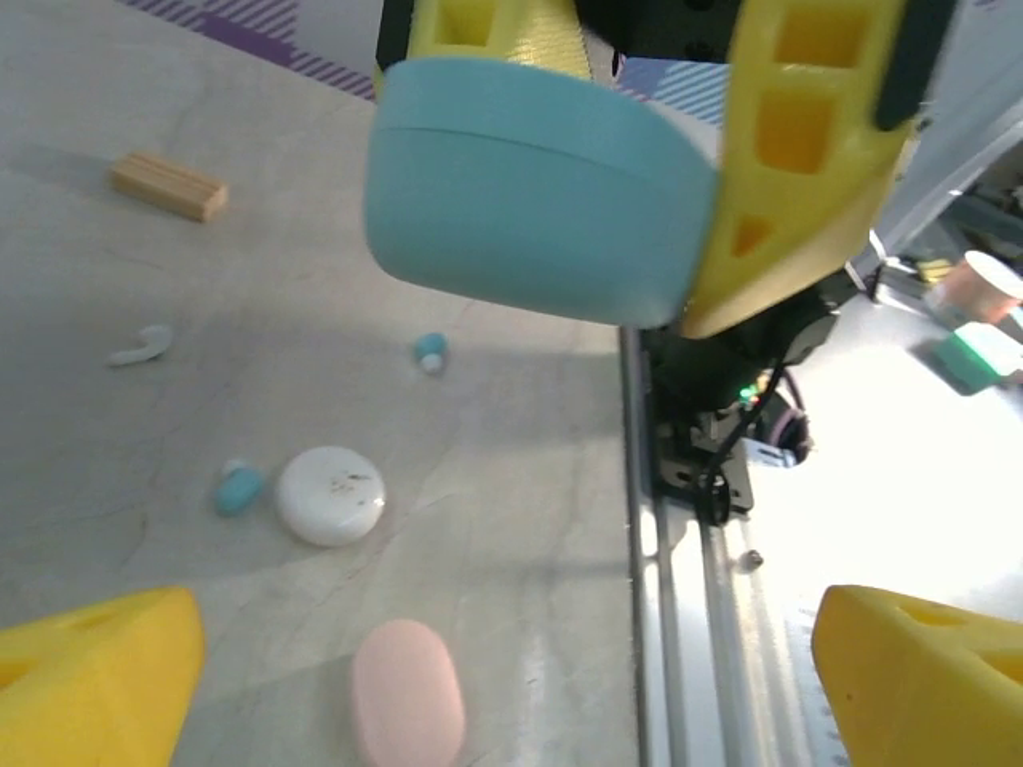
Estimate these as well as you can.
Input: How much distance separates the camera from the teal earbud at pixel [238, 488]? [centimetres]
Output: 28.1cm
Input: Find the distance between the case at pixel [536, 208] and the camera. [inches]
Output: 2.7in
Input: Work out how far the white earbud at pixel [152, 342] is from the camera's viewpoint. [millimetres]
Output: 322mm
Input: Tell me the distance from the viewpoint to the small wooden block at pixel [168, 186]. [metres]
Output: 0.387m
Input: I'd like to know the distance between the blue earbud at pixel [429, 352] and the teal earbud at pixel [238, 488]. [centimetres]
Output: 14.6cm
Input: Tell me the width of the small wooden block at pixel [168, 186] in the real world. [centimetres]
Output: 3.0cm
